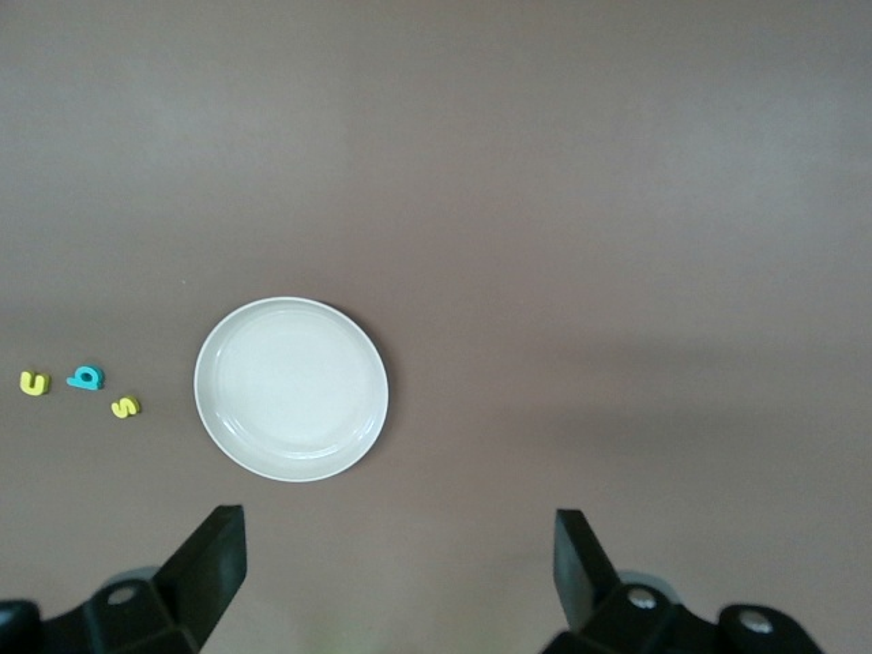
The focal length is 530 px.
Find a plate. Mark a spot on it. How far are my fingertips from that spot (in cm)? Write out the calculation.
Where the fingertips would meet: pixel (404, 521), depth: about 16.4 cm
Plate: pixel (289, 374), depth: about 55.8 cm
Forward = object depth - fingertip depth = 55.8 - 16.4 = 39.4 cm
Right of the fingertips: about -14.8 cm
Down from the fingertips: about -1.2 cm
Straight-line distance = sqrt(forward^2 + right^2 + down^2) = sqrt(39.4^2 + (-14.8)^2 + (-1.2)^2) = 42.1 cm
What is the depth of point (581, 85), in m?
0.500
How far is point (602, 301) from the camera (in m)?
0.545
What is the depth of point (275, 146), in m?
0.511
